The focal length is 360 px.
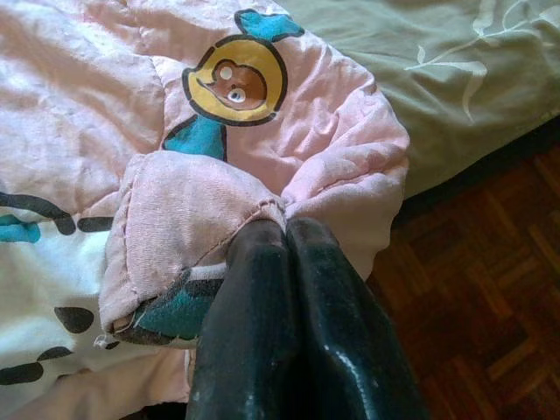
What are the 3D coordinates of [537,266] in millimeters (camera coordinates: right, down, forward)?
(613, 143, 811)

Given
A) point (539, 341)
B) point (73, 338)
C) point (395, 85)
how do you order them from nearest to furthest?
point (73, 338) → point (395, 85) → point (539, 341)

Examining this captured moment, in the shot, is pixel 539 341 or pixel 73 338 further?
pixel 539 341

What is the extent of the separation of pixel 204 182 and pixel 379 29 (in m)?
0.30

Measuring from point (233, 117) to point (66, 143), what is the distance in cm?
11.5

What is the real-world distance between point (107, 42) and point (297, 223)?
0.23 m

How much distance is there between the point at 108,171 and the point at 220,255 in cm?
17.3

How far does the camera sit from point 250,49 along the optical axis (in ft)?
0.79

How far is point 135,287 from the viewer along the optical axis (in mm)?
94

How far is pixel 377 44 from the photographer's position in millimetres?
325

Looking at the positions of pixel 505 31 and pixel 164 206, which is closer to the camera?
pixel 164 206

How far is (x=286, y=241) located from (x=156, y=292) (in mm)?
38

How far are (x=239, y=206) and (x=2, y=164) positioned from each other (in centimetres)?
20.7

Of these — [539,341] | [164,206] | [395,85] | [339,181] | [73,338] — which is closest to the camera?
[164,206]

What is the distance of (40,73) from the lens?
9.94 inches

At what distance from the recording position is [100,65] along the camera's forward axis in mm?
238

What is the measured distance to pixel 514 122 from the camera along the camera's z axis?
1.234ft

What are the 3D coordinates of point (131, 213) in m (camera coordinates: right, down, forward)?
(-0.044, 0.003, 0.105)

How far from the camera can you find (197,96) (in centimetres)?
23.7

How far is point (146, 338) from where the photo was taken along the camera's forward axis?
9.5 cm

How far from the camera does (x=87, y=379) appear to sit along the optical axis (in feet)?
0.73

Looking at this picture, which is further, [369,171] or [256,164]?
[256,164]

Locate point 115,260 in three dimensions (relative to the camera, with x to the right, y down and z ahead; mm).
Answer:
(-47, 16, 101)
